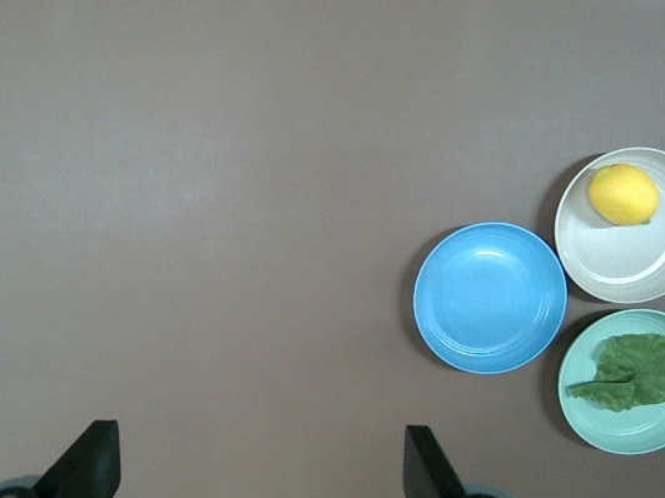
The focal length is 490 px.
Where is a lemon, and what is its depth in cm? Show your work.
Location: (624, 194)
Opposite edges: (624, 164), (624, 224)
Span in pixels = 224 - 164 = 60 px
Physical span ≈ 7.2 cm
Distance from the camera = focal length · physical span / span in pixels = 490 · 7.2 / 60 = 58.8 cm
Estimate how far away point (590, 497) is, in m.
0.67
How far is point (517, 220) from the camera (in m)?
0.64
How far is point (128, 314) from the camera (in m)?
0.66
